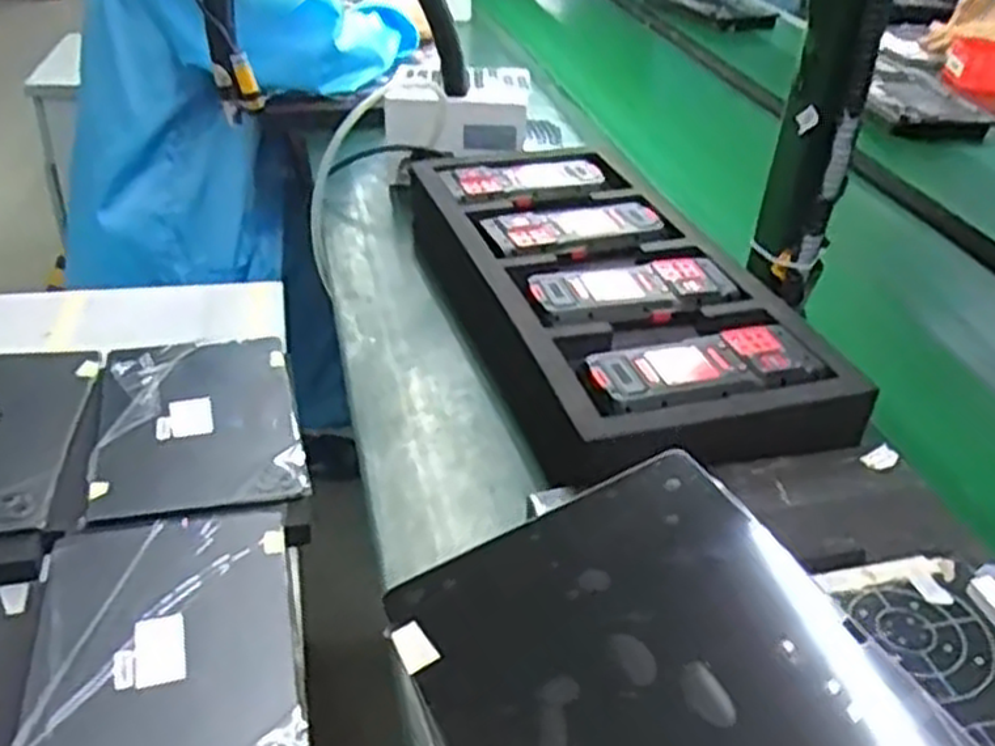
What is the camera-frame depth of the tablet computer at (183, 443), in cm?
82.7
